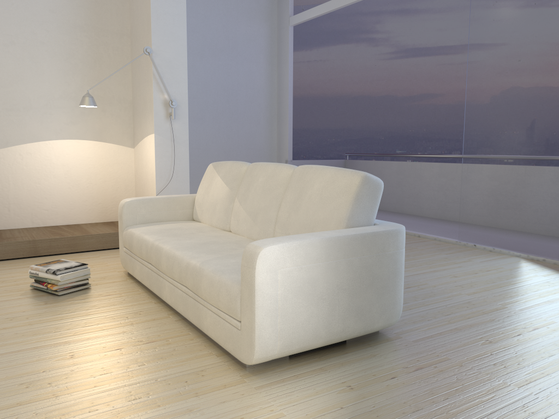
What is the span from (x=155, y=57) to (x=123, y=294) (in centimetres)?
245

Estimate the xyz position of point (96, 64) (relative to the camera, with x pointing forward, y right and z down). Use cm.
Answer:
(496, -188, -149)

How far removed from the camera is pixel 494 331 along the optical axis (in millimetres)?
2547

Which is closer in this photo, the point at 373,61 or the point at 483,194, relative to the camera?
the point at 483,194

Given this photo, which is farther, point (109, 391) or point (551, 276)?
point (551, 276)

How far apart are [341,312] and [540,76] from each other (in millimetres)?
3123

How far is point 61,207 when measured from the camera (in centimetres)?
493

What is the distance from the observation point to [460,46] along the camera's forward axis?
9.54m

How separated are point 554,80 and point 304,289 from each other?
10.5 feet

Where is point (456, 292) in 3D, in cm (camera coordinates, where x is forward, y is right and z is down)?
(325, 119, 55)

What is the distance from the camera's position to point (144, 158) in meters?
4.96

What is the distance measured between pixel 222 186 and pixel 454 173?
3.76 meters

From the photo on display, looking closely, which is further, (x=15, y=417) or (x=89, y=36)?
(x=89, y=36)

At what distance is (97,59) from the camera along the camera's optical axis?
4.97 meters

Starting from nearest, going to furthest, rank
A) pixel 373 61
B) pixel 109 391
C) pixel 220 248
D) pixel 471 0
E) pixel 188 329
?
pixel 109 391 → pixel 188 329 → pixel 220 248 → pixel 471 0 → pixel 373 61

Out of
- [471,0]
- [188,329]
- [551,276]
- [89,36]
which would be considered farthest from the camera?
[89,36]

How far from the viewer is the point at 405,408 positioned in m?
1.79

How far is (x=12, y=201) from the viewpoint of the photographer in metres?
4.69

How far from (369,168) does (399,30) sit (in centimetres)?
396

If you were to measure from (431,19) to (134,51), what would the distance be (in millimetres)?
6820

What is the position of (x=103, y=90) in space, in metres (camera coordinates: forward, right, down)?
(5.03, -1.82, -1.23)

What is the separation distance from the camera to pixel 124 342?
238 centimetres

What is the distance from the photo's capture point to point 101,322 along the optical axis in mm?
2651
